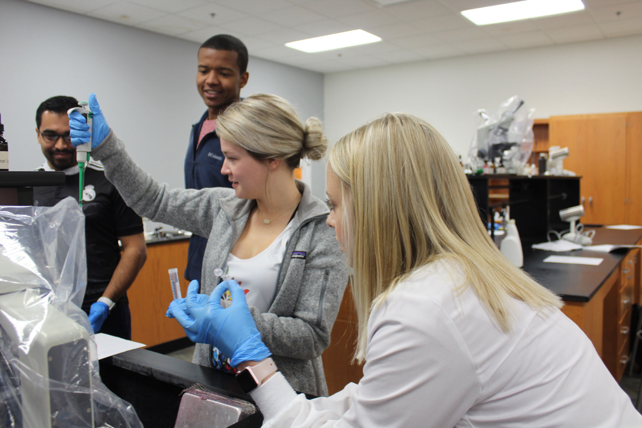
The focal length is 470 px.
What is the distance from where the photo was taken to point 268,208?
4.44 ft

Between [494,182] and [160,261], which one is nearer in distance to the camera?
[160,261]

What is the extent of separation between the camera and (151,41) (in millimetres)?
4965

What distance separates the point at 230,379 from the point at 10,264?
0.48 m

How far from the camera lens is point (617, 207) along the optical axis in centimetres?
533

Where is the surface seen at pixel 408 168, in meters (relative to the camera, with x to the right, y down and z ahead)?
(0.14, -0.07, 0.76)

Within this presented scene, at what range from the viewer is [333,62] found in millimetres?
6742

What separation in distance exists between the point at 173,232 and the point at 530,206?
9.29 feet

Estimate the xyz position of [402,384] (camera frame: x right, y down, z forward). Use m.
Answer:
(0.11, 0.23, 0.65)

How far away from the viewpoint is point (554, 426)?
0.66 meters

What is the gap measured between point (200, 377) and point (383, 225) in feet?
1.69

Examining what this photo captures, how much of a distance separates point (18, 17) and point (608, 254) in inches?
187

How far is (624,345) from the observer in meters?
2.96

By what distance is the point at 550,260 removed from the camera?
2723 mm

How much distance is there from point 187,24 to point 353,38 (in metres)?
1.85

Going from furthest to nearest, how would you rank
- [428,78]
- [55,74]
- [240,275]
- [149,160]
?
1. [428,78]
2. [149,160]
3. [55,74]
4. [240,275]

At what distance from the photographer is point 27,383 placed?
0.67 metres

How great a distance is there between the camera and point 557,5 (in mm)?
4348

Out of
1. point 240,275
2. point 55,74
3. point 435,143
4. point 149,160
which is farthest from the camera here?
point 149,160

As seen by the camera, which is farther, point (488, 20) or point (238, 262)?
point (488, 20)

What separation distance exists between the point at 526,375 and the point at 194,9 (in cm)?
443

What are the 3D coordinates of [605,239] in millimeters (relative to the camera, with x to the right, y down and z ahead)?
(2212, 195, 3686)

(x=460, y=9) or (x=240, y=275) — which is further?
(x=460, y=9)
